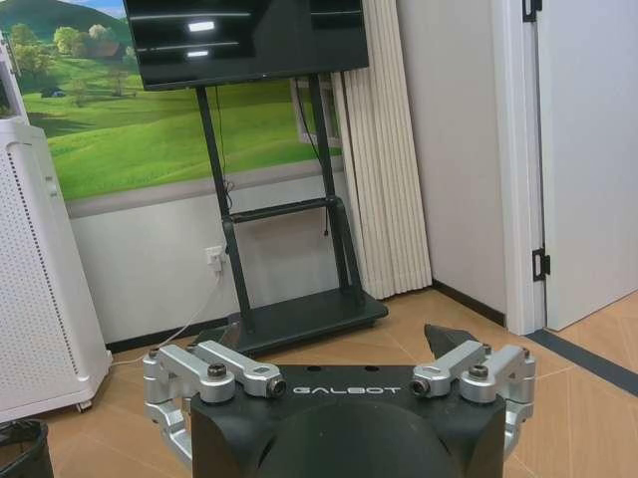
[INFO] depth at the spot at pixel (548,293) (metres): 1.5
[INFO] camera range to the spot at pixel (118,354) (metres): 1.9
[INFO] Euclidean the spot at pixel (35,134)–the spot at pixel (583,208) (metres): 2.1
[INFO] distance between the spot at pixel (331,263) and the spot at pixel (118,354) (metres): 1.2
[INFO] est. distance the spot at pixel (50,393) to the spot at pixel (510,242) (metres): 1.8
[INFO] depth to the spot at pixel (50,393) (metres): 1.4
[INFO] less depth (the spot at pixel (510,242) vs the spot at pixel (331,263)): spot at pixel (510,242)
